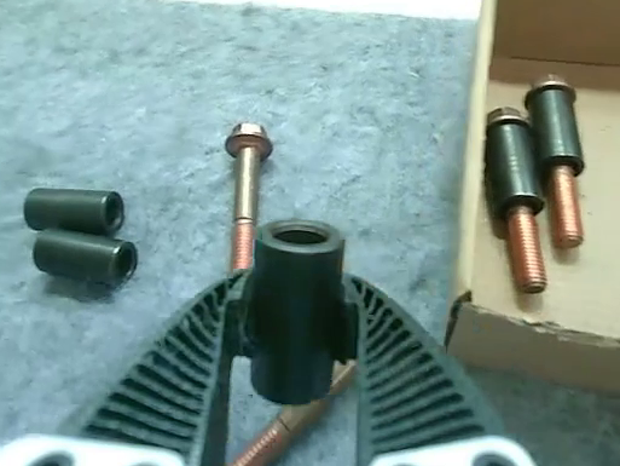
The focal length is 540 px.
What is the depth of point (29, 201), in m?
0.220
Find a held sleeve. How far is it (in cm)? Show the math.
Location: (299, 254)
Endpoints: (287, 221), (307, 402)
Span in the image = sqrt((307 - 287)^2 + (402 - 221)^2) = 182 px
Actual span ≈ 3.9 cm
Depth = focal length * actual span / span in the image = 540 * 3.9 / 182 = 11.6 cm
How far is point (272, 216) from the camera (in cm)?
22.3
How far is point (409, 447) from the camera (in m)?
0.079
